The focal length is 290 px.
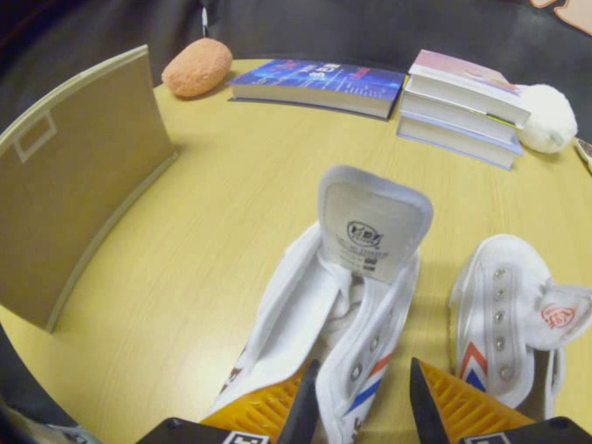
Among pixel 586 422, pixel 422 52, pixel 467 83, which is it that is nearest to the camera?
pixel 586 422

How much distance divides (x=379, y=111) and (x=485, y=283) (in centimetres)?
31.0

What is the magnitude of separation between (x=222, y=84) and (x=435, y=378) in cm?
60.5

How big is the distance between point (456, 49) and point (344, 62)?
1.021 feet

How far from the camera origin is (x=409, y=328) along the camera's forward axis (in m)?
0.18

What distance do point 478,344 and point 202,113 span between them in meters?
0.48

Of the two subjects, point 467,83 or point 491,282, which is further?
point 467,83

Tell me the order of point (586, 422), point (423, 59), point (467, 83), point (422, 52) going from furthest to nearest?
point (422, 52), point (423, 59), point (467, 83), point (586, 422)

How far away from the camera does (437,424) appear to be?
67mm

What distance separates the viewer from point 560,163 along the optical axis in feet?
1.03

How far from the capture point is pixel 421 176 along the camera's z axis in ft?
0.95

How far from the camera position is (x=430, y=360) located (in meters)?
0.16

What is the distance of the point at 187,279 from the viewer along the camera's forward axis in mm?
228

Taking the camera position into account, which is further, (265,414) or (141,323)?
(141,323)

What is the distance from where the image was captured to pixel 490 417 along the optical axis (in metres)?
0.06

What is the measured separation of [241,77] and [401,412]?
54.5 cm

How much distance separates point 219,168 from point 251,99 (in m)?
0.18

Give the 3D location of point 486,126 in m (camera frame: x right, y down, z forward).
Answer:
(0.228, -0.152, 0.290)

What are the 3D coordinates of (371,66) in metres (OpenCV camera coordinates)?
(0.169, -0.511, 0.685)

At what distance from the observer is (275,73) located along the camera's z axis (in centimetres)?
43.4

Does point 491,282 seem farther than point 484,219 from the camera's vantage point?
No

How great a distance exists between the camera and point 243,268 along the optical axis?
23.1 cm

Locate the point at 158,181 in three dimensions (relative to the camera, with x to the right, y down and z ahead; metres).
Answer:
(-0.168, -0.059, 0.317)
